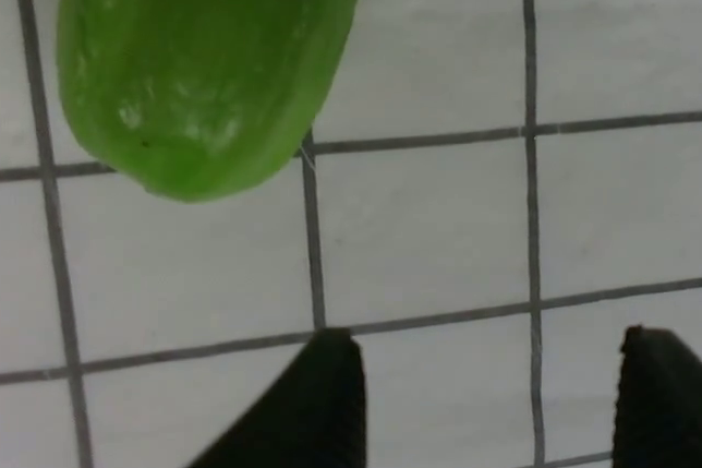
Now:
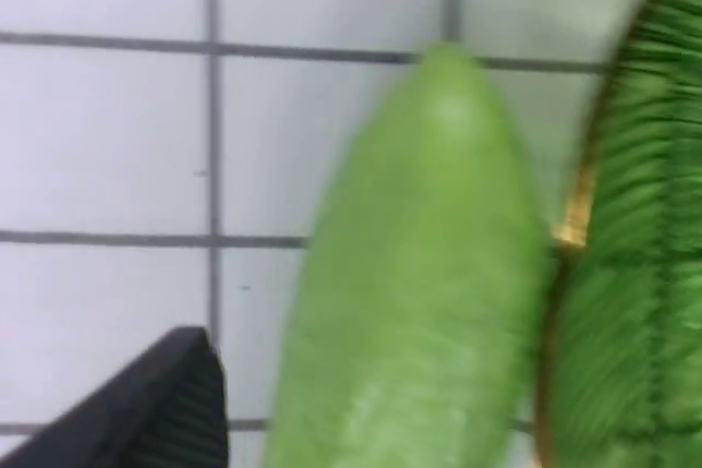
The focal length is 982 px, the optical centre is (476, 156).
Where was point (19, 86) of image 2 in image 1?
out of view
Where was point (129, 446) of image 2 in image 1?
on the gripper
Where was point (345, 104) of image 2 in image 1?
out of view
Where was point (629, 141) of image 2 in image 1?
out of view
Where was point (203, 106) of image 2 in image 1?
out of view
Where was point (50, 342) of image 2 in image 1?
out of view
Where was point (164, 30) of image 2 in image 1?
out of view
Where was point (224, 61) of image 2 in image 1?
out of view
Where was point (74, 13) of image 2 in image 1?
out of view
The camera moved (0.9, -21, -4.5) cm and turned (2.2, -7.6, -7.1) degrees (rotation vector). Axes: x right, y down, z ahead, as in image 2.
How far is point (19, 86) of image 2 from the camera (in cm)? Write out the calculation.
In image 1: out of view, so can't triangulate
Estimated depth: about 18.9 cm
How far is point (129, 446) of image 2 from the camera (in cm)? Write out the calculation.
In image 1: it moves with the camera, so can't triangulate
Estimated depth: about 8.9 cm
